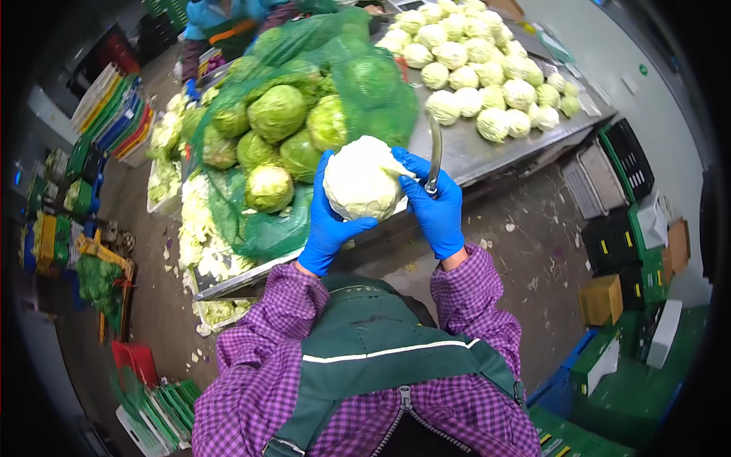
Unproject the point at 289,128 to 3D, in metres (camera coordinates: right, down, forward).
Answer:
(-0.184, -0.242, 0.531)

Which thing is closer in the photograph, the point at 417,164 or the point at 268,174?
the point at 417,164

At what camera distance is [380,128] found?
1.765 feet

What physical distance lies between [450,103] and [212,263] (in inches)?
37.20

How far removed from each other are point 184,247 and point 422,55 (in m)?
1.118

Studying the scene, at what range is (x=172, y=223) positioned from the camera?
1432mm

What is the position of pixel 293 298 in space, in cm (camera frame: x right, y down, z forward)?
(-11.2, 11.9, 35.5)

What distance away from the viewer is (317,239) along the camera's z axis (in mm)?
350

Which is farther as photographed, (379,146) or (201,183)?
(201,183)

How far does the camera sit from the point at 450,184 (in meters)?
0.279

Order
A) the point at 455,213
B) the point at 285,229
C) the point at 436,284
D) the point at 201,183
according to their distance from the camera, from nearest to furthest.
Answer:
the point at 455,213
the point at 436,284
the point at 285,229
the point at 201,183

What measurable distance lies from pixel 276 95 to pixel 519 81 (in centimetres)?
79.5

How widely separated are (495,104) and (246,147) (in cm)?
85.3

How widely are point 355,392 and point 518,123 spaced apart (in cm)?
86.9

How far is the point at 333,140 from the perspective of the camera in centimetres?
47.5

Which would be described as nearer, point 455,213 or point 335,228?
point 455,213

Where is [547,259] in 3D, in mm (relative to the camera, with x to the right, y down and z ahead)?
(1415, 257, 1358)

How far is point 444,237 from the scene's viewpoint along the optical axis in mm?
294

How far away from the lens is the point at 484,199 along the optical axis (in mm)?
1447

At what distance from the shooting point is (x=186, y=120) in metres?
0.639

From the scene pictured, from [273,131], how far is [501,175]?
1140 mm

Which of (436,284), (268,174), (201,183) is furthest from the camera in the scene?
(201,183)

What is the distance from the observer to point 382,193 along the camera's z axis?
303 millimetres
